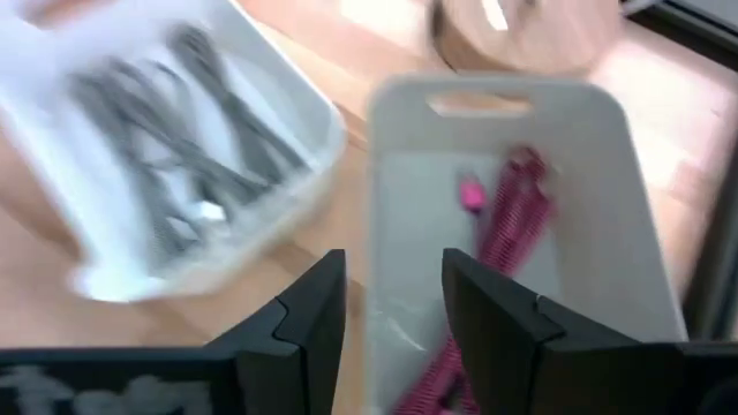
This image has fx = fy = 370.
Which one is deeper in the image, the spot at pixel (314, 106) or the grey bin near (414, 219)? The grey bin near (414, 219)
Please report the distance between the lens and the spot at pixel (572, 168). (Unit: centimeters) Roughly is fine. 24 centimeters
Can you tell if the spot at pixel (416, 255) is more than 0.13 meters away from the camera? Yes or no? Yes
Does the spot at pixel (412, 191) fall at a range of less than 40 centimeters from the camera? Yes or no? Yes
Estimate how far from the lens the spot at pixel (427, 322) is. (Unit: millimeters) 232 millimeters
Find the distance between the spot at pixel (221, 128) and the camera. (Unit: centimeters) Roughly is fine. 26 centimeters
